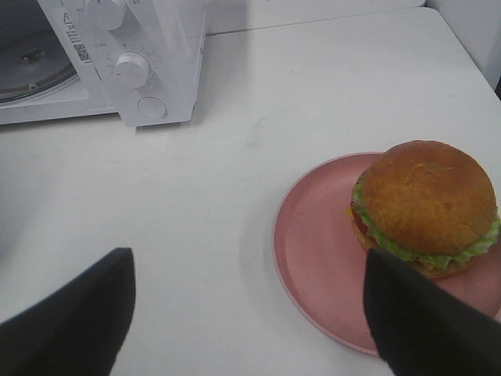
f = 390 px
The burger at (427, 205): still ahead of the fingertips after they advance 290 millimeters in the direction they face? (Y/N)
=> N
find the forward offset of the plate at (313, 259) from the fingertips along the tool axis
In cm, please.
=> 22.4 centimeters more.
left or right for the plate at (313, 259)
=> The answer is right.
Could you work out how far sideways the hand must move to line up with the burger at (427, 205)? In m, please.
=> 0.139 meters to the right.
